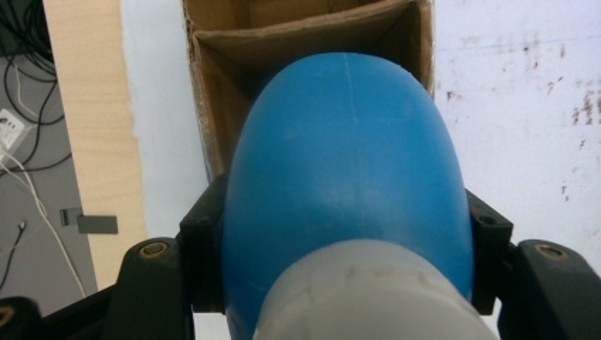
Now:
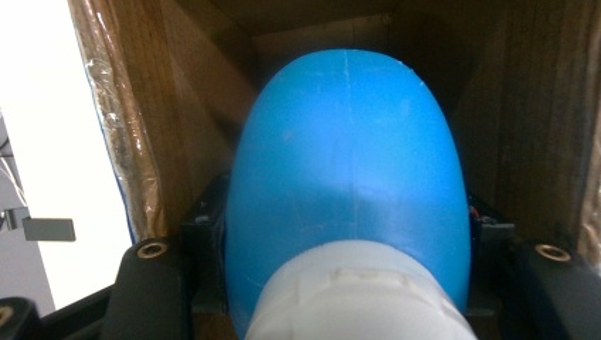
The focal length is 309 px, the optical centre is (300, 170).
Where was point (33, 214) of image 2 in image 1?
[85, 212]
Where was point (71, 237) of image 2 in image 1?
[115, 231]
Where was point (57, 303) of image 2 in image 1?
[100, 286]
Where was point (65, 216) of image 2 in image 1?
[111, 213]
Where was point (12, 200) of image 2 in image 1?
[70, 201]
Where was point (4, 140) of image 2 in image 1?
[66, 154]
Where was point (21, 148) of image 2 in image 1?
[81, 159]
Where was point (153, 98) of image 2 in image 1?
[221, 128]
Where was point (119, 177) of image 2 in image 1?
[209, 166]
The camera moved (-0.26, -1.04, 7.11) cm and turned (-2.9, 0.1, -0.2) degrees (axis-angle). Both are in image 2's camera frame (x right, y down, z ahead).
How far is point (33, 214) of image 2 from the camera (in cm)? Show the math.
Same point in image 1: (85, 212)
Lens distortion: small
With the camera's turn undone = (85, 212) rotated by (2.9, -0.1, 0.2) degrees = (85, 195)
Disparity in x = 85 - 33 = 52 px
Pixels from centre = 85 - 300 = -215 px
Depth = (focal length · move right - pixels from centre · move ahead) / disparity = (309 · (-0.26) - (-215) · 7.11) / 52 = (-80.34 - (-1528.65)) / 52 = 1448.31 / 52 = 27.9 cm
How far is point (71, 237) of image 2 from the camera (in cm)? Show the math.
Same point in image 1: (115, 231)
Lens distortion: small
With the camera's turn undone = (115, 231) rotated by (2.9, -0.1, 0.2) degrees = (116, 214)
Disparity in x = 116 - 71 = 45 px
Pixels from centre = 116 - 300 = -184 px
Depth = (focal length · move right - pixels from centre · move ahead) / disparity = (309 · (-0.26) - (-184) · 7.11) / 45 = (-80.34 - (-1308.24)) / 45 = 1227.9 / 45 = 27.3 cm
